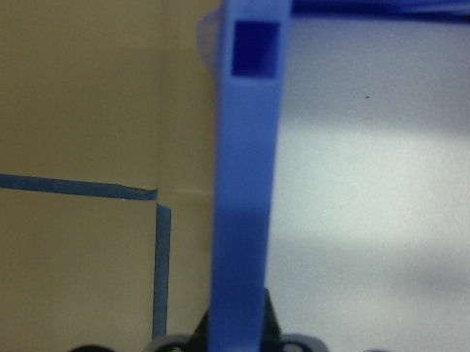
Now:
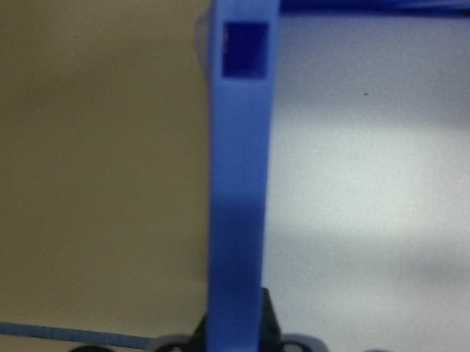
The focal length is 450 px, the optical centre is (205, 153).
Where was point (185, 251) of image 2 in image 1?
[88, 81]
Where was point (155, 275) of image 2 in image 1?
[59, 109]
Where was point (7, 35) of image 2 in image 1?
out of view
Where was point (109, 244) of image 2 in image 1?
[10, 75]
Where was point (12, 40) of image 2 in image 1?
out of view
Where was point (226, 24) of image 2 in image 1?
moved
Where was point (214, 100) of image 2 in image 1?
moved
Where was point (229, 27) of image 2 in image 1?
moved
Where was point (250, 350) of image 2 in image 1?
on the gripper
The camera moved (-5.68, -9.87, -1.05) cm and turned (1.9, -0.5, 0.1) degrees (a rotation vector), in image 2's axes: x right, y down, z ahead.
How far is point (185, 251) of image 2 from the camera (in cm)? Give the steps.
Match in image 1: (88, 81)
Lens distortion: small
Without the rotation = (88, 81) rotated by (-1.9, 0.5, -0.1) degrees = (93, 97)
Disparity in y = 97 − 251 = -154 px
Pixels from centre = 97 − 153 = -56 px
Depth = (focal length × move down − pixels from centre × move ahead) ÷ disparity = (450 × (-9.87) − (-56) × (-1.05)) ÷ (-154) = (-4441.5 − 58.8) ÷ (-154) = -4500.3 ÷ (-154) = 29.2 cm
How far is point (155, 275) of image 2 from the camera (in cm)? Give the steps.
Match in image 1: (59, 109)
Lens distortion: small
Without the rotation = (59, 109) rotated by (-1.9, 0.5, -0.1) degrees = (64, 124)
Disparity in y = 124 − 275 = -151 px
Pixels from centre = 124 − 153 = -29 px
Depth = (focal length × move down − pixels from centre × move ahead) ÷ disparity = (450 × (-9.87) − (-29) × (-1.05)) ÷ (-151) = (-4441.5 − 30.45) ÷ (-151) = -4471.95 ÷ (-151) = 29.6 cm
